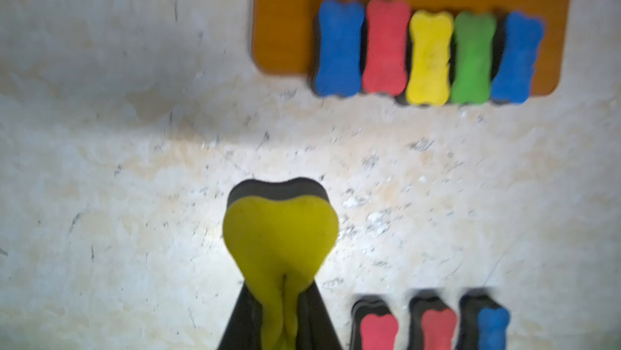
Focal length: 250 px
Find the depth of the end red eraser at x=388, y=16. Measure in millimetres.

196 mm.

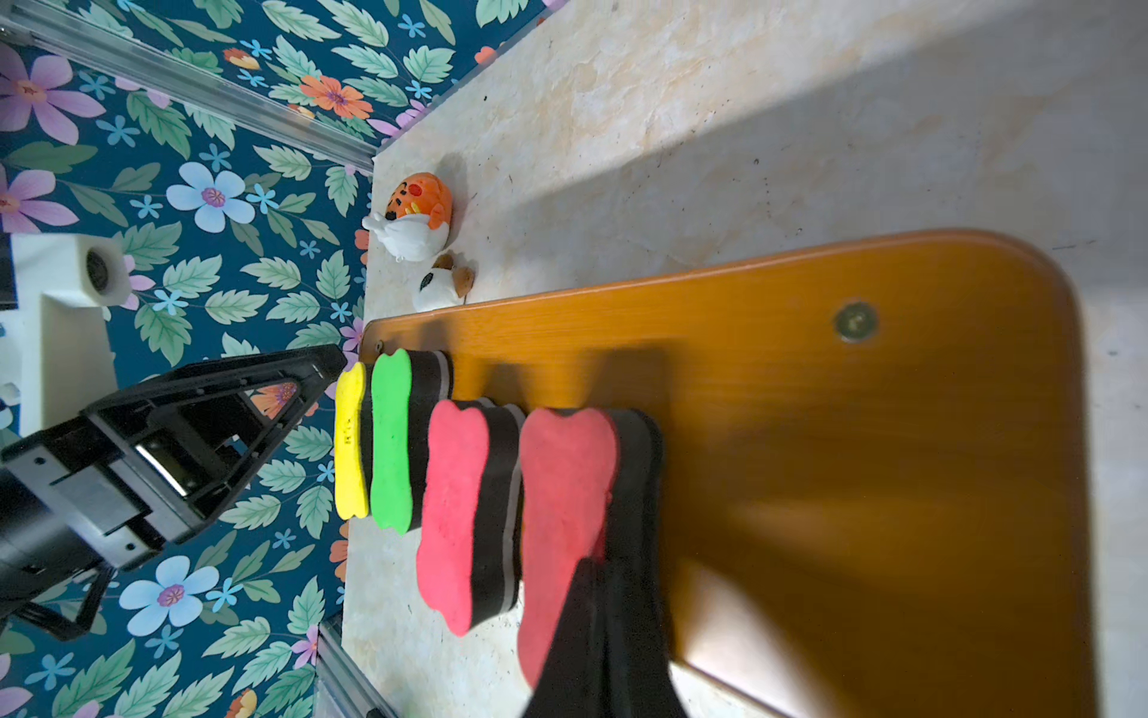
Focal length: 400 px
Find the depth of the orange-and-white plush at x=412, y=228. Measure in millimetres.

434 mm.

